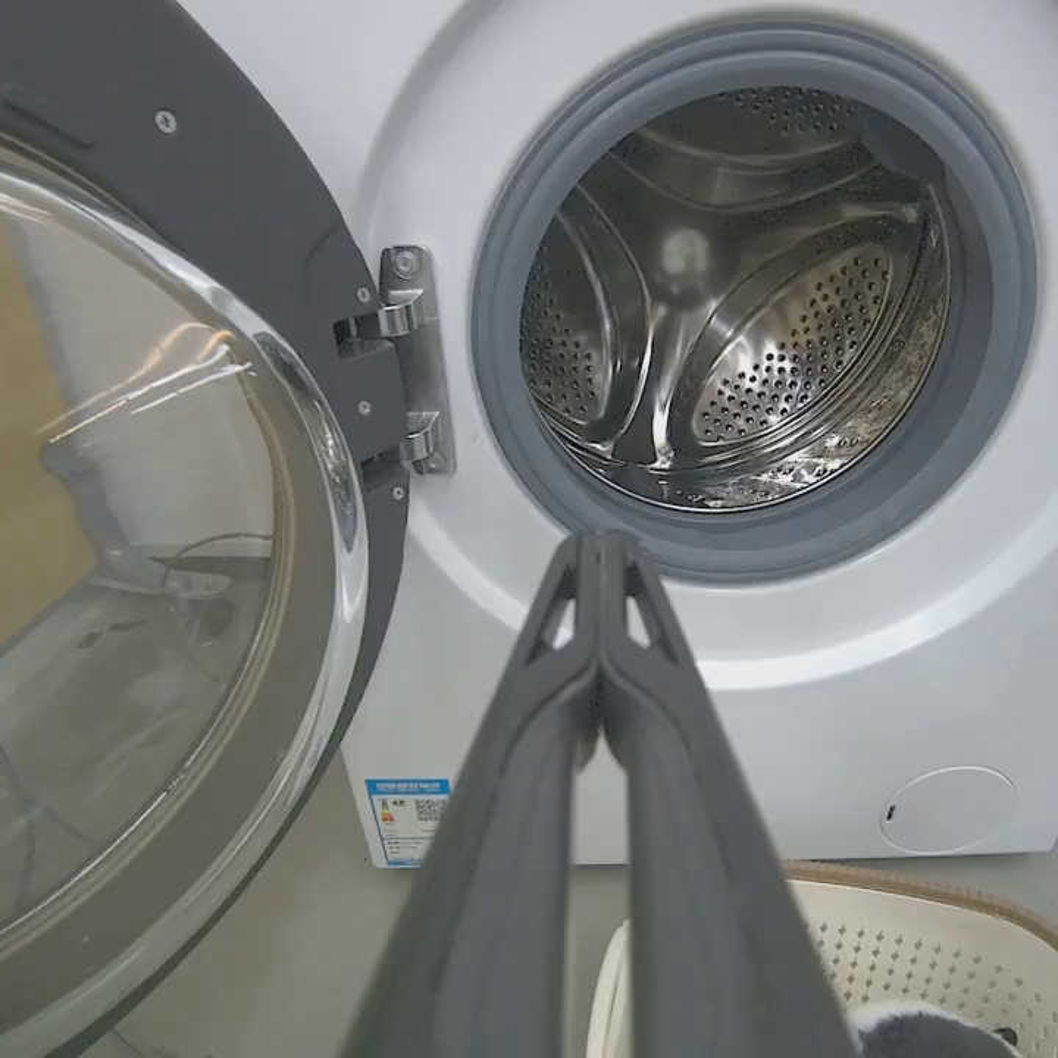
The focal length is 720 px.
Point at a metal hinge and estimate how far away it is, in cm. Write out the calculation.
Location: (404, 321)
Edges: (388, 248), (413, 467)
Span in the image = √((413 − 388)² + (467 − 248)²) = 220 px
True span ≈ 12.5 cm
Distance = focal length × true span / span in the image = 720 × 12.5 / 220 = 40.9 cm
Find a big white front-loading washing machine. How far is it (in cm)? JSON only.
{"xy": [808, 318], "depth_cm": 77.5}
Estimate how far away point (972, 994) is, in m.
0.46
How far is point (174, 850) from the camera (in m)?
0.31
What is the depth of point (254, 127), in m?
0.29
